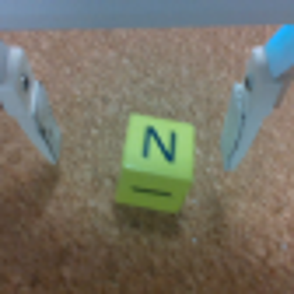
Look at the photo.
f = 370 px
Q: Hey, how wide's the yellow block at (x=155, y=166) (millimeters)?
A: Around 30 millimeters.
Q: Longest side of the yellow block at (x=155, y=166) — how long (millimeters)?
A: Around 47 millimeters.
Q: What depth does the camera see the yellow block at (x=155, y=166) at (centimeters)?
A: Around 16.6 centimeters.
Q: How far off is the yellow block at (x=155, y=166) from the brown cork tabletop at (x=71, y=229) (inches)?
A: Around 2.2 inches.
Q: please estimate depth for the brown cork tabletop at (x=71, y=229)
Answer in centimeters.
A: Around 18.2 centimeters.
